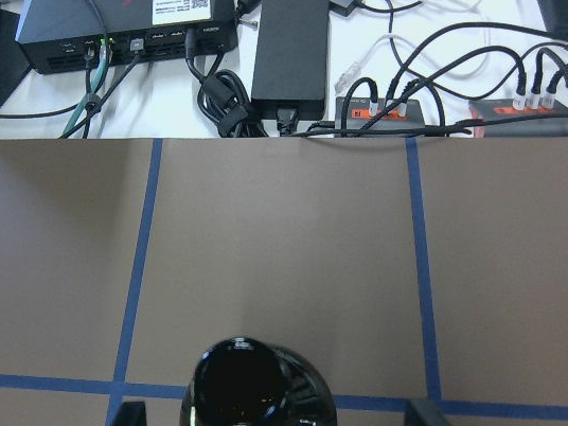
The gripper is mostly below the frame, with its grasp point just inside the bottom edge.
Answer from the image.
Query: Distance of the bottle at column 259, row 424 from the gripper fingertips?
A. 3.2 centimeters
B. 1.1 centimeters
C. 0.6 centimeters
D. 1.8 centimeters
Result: A. 3.2 centimeters
